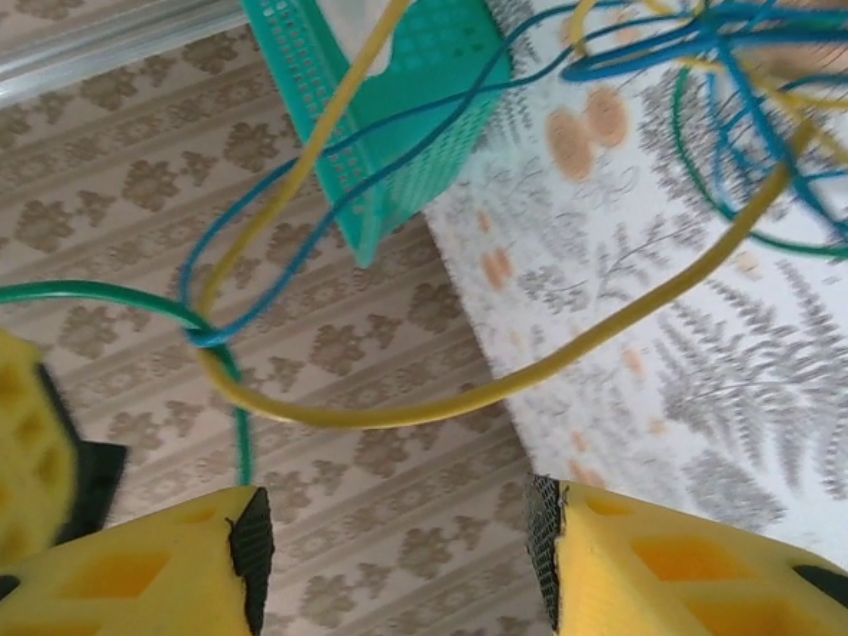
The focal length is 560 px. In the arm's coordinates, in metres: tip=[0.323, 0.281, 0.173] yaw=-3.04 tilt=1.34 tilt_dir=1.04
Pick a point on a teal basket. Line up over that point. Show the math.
Teal basket: at (445, 37)
Spot straight below the gripper: right of the image
Error right in the image ≈ -0.187 m
Error up in the image ≈ -0.158 m
Image right, in the arm's axes = (cos(yaw), sin(yaw)) = (cos(-3.04), sin(-3.04)) = (-0.995, -0.101)
Image up, in the arm's axes = (-sin(yaw), cos(yaw)) = (0.101, -0.995)
Move = error right × image right + error up × image up = -0.187 × (-0.995, -0.101) + (-0.158) × (0.101, -0.995) = (0.170, 0.176) m
Goal = tip + move = (0.323, 0.281) + (0.170, 0.176) = (0.493, 0.457) m
Length of the move = √(0.170² + 0.176²) = 0.245 m
Lined up already (within 0.02 m)? 0.245 ≥ 0.02, so no
